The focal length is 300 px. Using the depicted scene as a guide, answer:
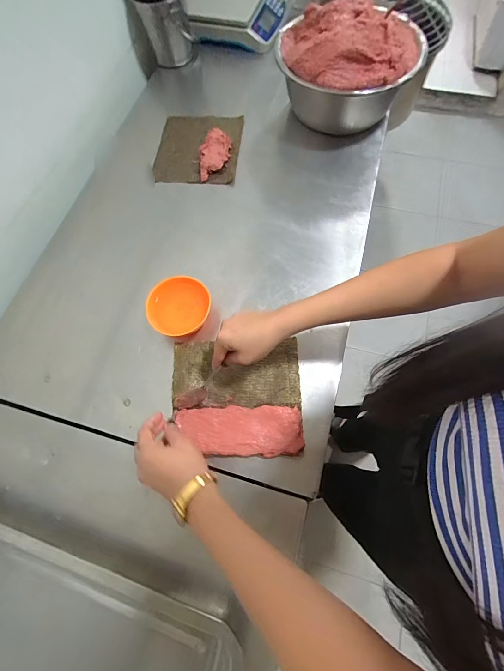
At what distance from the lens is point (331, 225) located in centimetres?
57.5

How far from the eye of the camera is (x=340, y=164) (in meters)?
0.620

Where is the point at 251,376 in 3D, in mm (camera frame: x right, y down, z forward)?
(0, 64, 494)

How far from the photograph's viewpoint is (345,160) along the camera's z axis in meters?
0.625

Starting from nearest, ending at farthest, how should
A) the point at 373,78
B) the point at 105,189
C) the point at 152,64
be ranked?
the point at 373,78 < the point at 105,189 < the point at 152,64

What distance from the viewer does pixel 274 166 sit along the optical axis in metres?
0.628

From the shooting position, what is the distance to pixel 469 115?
1564 mm

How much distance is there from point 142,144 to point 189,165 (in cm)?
52.9

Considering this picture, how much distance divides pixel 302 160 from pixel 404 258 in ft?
1.371

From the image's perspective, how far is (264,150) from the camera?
63.9 cm

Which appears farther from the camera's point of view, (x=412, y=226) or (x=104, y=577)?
(x=412, y=226)

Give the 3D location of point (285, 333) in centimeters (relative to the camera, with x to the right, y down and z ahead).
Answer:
(4.2, -0.4, 38.0)

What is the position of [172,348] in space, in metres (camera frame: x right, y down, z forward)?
(-0.131, 0.020, 0.511)

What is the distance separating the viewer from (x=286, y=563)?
0.907 feet

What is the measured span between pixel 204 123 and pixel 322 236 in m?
0.395

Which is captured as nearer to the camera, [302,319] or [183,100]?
[302,319]

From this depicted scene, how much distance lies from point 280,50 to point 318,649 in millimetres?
884

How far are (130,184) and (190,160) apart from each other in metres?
0.138

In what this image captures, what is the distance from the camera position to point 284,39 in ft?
1.990

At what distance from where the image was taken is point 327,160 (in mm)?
631

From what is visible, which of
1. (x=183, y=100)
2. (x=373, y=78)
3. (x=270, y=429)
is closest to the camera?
(x=270, y=429)

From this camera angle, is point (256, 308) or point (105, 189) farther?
point (105, 189)

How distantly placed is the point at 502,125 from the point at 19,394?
235.5cm
